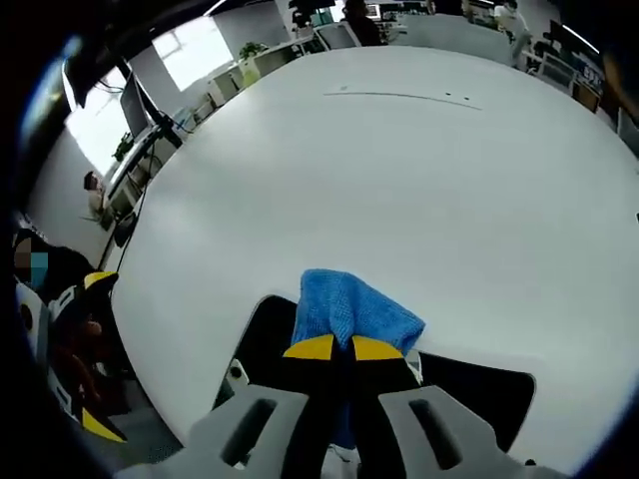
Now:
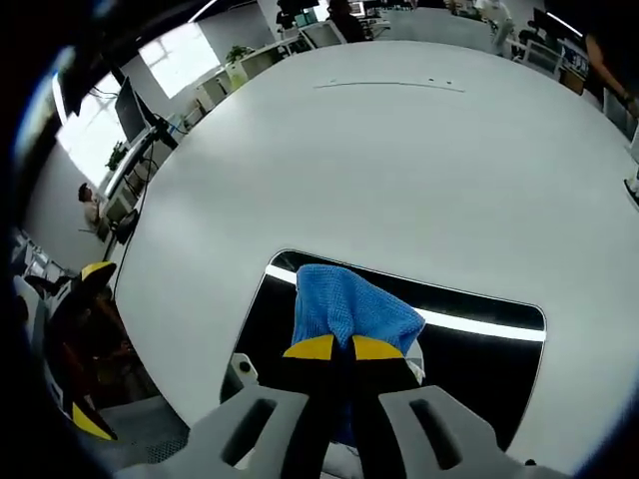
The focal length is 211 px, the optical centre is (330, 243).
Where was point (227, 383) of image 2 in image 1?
[220, 395]
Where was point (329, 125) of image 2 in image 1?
[335, 138]
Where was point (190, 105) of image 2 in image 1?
[201, 98]
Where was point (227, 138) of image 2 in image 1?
[232, 143]
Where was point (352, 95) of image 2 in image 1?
[361, 105]
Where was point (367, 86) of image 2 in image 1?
[378, 96]
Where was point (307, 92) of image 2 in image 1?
[315, 98]
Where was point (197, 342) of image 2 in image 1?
[193, 353]
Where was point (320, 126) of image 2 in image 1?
[326, 139]
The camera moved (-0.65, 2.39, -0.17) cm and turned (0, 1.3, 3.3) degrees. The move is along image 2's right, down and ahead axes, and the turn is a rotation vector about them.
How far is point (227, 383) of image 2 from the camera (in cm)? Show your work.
Match in image 1: (220, 395)
Lens distortion: too large to triangulate
Depth by eye ≈ 13.2 cm
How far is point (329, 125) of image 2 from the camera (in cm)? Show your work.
Match in image 1: (335, 138)
Lens distortion: too large to triangulate
Depth by eye ≈ 25.8 cm
